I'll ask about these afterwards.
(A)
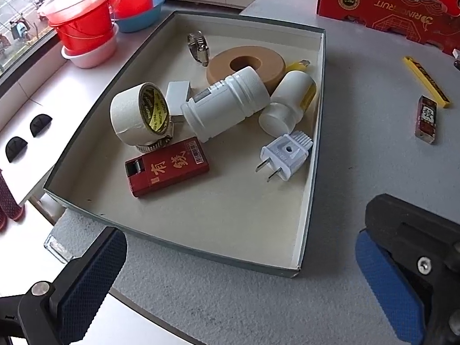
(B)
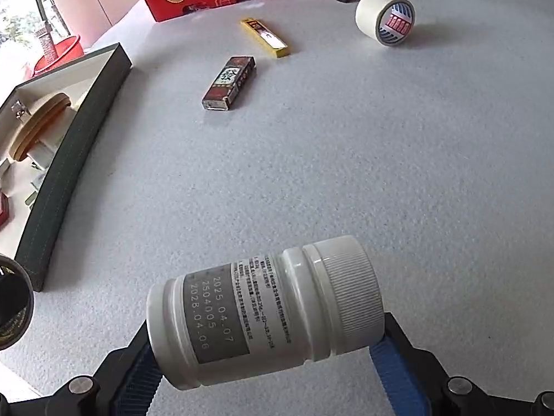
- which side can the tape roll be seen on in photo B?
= right
